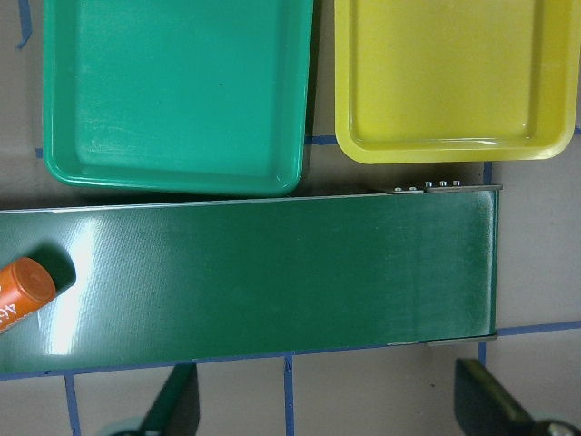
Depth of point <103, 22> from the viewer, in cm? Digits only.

41.7

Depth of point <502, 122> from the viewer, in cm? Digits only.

47.1

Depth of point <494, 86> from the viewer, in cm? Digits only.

46.4

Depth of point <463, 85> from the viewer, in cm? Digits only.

46.1

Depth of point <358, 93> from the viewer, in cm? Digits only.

45.1

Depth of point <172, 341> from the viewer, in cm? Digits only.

40.1

